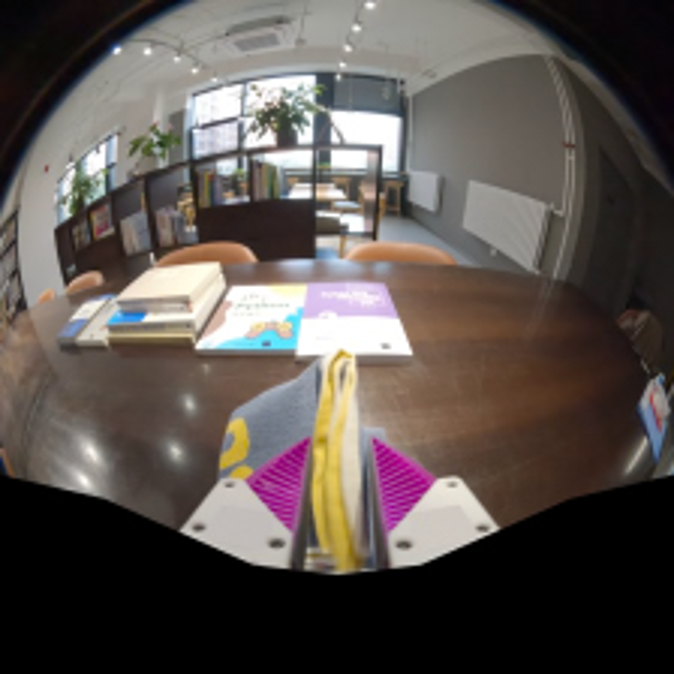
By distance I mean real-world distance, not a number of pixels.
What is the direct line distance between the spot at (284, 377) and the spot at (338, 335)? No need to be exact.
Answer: approx. 120 mm
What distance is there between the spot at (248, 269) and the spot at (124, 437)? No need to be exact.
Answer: approx. 580 mm
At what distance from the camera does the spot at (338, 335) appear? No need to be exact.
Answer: approx. 450 mm
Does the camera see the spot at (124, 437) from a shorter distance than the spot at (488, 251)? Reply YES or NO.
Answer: YES
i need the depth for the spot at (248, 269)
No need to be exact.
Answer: approx. 728 mm
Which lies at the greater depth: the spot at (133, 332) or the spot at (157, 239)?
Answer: the spot at (157, 239)
